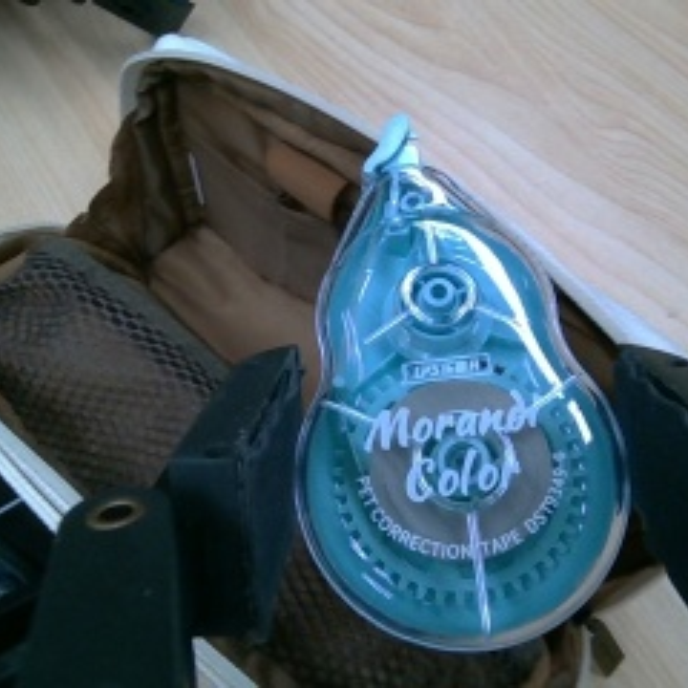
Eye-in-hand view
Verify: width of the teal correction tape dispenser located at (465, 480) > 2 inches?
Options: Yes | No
No

